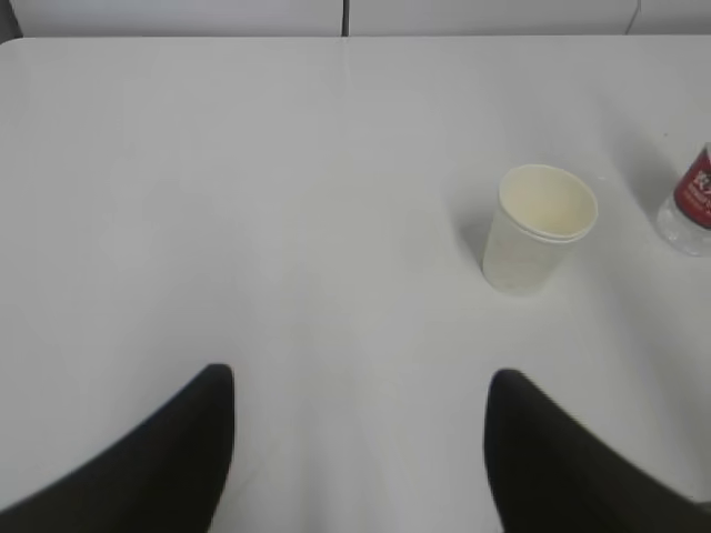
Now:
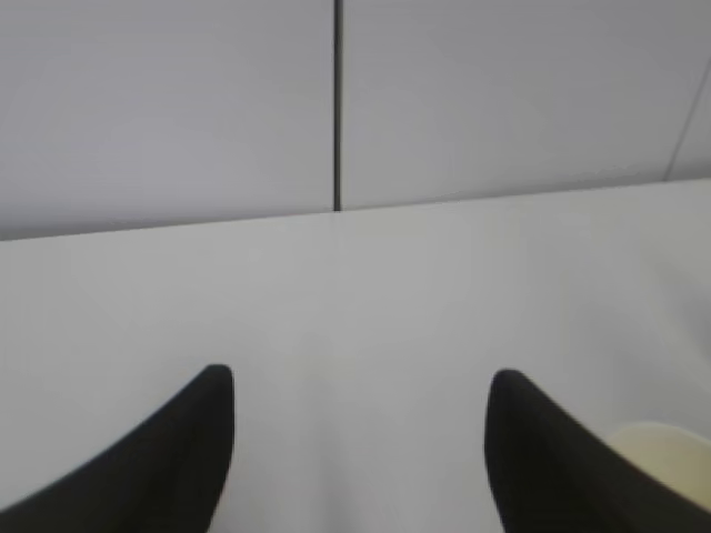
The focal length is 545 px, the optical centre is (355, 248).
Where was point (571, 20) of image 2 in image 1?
out of view
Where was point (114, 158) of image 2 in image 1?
out of view
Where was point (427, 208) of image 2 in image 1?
[420, 39]
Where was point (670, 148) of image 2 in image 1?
[633, 3]
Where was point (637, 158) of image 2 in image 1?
[604, 10]
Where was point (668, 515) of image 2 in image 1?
on the gripper
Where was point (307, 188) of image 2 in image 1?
[320, 11]
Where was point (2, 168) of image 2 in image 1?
out of view
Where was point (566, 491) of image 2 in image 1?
on the gripper
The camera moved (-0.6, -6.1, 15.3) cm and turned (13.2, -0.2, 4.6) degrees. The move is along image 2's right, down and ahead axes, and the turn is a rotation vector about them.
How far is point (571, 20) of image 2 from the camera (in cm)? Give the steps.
In image 1: out of view, so can't triangulate
Estimated depth ~ 48.4 cm
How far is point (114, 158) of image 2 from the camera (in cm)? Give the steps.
In image 1: out of view, so can't triangulate
Estimated depth ~ 48.8 cm
